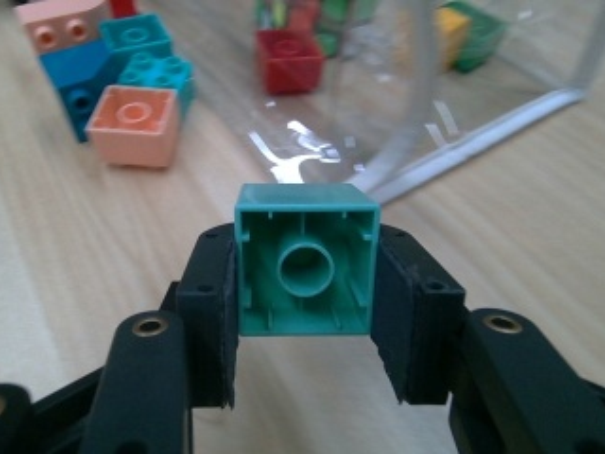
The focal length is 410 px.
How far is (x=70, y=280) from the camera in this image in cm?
15.0

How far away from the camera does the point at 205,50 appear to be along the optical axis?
0.817 ft

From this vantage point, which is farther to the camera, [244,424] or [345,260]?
[244,424]

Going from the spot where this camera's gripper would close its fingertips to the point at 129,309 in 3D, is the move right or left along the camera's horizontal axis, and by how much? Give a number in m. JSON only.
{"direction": "left", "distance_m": 0.063}

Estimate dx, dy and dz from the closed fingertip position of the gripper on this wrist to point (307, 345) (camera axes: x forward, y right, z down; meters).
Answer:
(0.034, 0.002, 0.035)

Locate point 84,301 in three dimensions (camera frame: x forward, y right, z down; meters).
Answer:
(0.146, -0.081, 0.028)

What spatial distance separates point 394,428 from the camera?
0.440ft

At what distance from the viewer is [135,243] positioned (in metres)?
0.163

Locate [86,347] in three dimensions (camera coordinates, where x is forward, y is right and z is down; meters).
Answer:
(0.136, -0.075, 0.042)

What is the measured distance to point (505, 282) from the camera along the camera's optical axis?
0.567 feet

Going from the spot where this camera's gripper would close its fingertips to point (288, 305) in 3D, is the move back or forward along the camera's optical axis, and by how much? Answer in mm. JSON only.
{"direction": "back", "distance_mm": 21}

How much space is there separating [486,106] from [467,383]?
21.2cm

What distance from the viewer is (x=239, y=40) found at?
0.259 meters

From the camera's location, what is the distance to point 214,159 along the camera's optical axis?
0.642ft

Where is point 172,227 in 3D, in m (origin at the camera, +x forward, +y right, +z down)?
(0.170, -0.055, 0.000)

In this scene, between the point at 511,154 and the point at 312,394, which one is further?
the point at 511,154

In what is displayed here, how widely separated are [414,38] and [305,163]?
0.091 meters

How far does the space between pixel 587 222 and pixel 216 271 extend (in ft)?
0.626

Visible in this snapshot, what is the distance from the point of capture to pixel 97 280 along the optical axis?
151 millimetres

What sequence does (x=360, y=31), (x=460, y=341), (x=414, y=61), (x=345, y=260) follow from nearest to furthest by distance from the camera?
(x=460, y=341) < (x=345, y=260) < (x=414, y=61) < (x=360, y=31)

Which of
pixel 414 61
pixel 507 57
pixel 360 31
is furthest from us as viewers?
pixel 507 57

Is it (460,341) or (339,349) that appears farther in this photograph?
(339,349)

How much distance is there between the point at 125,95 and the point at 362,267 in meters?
0.147

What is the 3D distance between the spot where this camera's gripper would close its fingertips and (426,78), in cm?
6.7

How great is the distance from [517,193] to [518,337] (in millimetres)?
158

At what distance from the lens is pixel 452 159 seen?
0.206m
